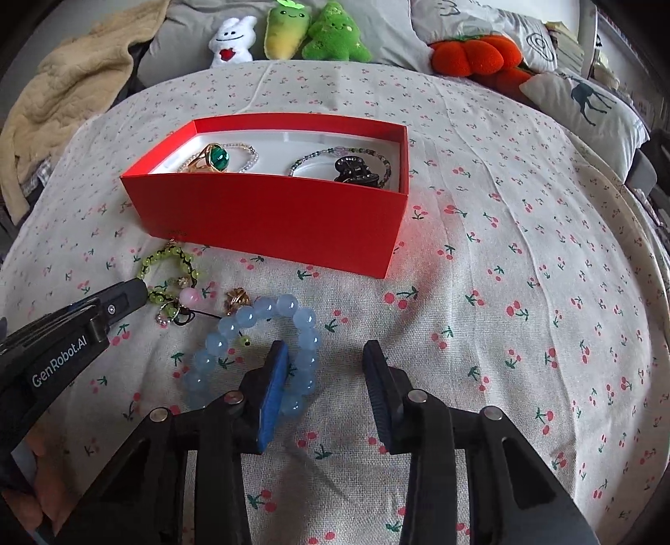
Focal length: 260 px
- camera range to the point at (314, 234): 129 millimeters
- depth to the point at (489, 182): 204 millimeters
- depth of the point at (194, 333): 124 millimeters
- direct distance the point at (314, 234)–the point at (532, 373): 148 millimeters
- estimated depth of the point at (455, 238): 157 millimeters
